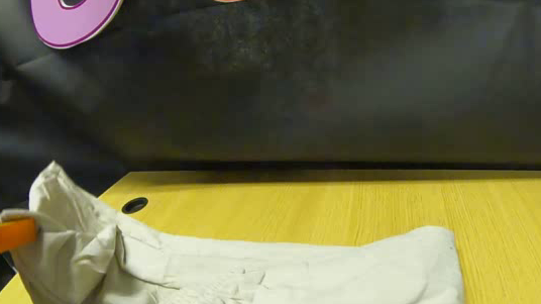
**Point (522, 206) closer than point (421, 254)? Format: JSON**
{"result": false}

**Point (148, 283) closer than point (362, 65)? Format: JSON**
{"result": true}

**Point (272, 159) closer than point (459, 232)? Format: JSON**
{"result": false}

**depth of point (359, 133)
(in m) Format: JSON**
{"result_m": 0.474}

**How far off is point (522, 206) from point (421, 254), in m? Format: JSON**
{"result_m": 0.230}

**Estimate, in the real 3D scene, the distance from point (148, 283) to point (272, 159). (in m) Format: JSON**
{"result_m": 0.300}

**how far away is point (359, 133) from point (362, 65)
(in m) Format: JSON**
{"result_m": 0.119}

